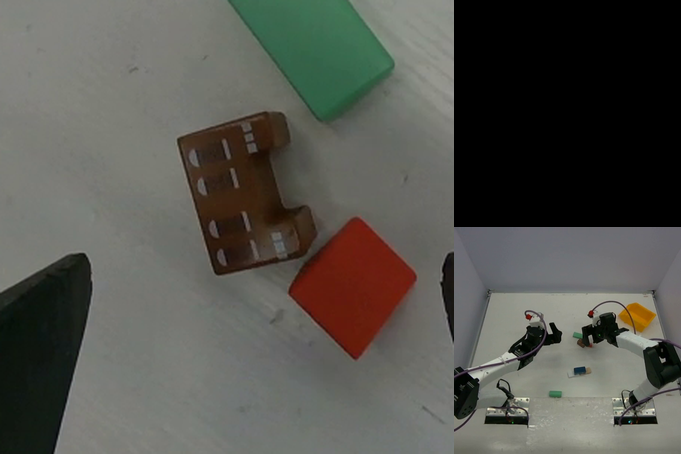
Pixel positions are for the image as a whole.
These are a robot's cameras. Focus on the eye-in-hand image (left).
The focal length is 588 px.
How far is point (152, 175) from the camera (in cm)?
20.5
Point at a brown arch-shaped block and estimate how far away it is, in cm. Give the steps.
Position in the image: (244, 194)
Endpoints: (229, 123), (268, 263)
Size in the image = sqrt((268 - 229)**2 + (263 - 123)**2) = 145 px
Physical size ~ 4.3 cm
Depth = focal length * physical size / size in the image = 588 * 4.3 / 145 = 17.4 cm
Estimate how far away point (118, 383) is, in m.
0.22
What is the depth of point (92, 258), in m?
0.21
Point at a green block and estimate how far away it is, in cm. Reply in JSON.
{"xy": [304, 18], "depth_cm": 17.7}
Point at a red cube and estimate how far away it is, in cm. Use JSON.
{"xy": [353, 286], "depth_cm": 18.3}
